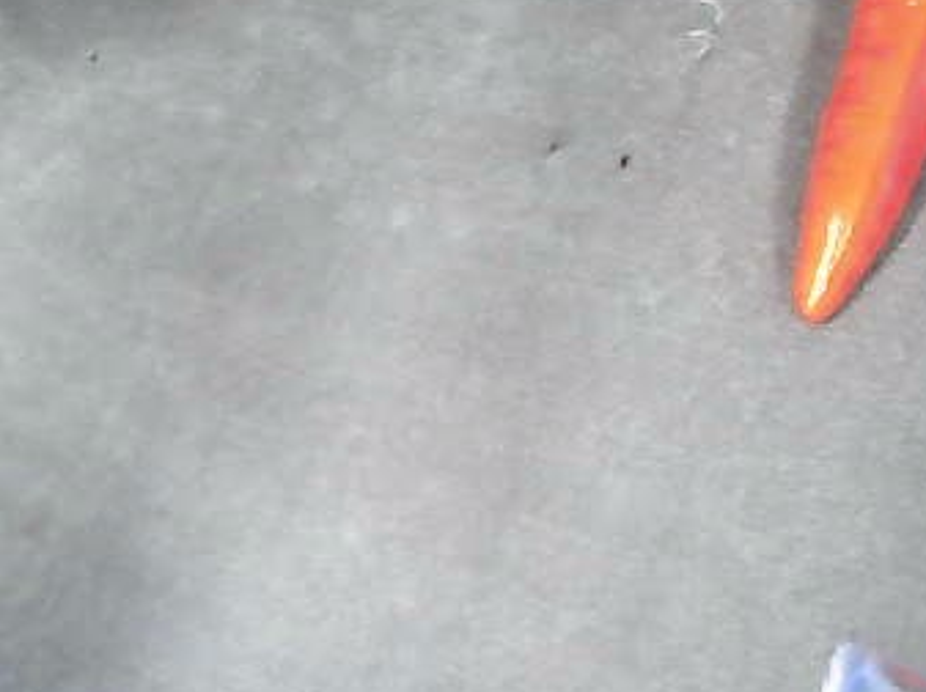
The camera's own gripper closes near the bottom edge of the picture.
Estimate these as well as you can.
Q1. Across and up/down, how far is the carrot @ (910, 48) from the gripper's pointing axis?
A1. Move 13.7 cm to the right and 5.0 cm up.

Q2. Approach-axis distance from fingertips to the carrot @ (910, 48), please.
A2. Looks like 24.2 cm.

